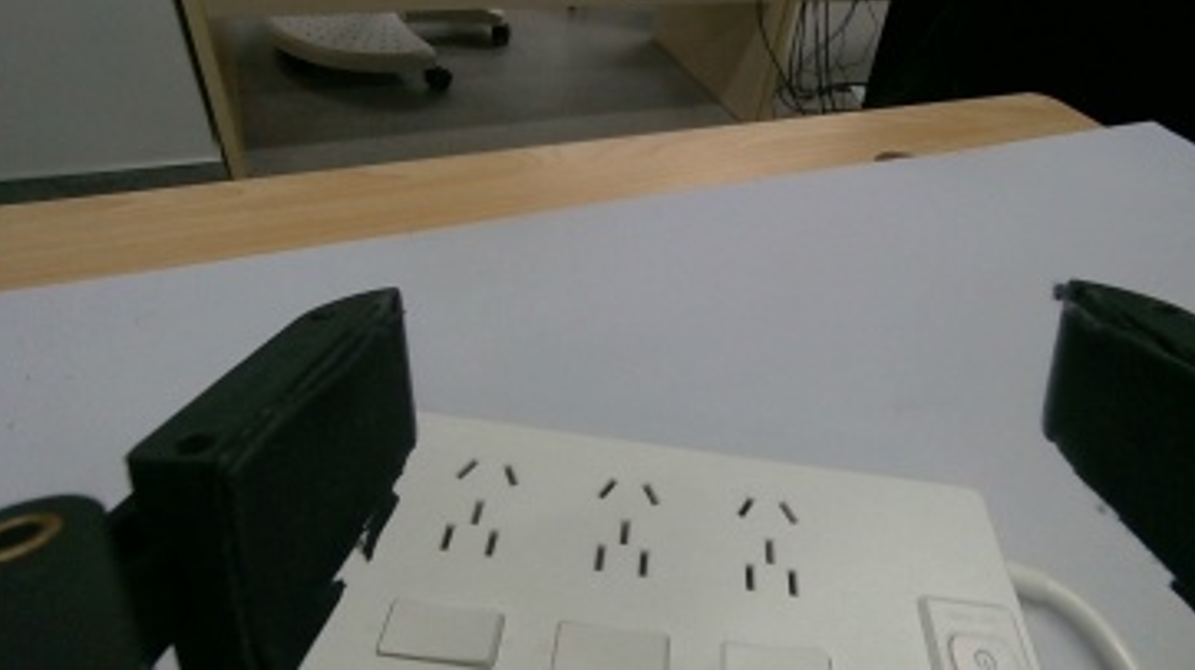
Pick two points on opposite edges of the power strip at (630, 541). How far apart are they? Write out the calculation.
Real span ≈ 18.8 cm
Opposite edges: (381, 541), (995, 541)
Apparent span = 995 - 381 = 614 px
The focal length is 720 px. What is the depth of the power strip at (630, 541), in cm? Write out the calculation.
Distance = focal length · real span / apparent span = 720 · 18.8 / 614 = 22.0 cm
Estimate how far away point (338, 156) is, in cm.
148.5
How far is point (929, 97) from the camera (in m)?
1.504
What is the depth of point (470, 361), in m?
0.289
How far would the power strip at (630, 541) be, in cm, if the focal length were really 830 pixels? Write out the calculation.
Distance = focal length · real span / apparent span = 830 · 18.8 / 614 = 25.4 cm
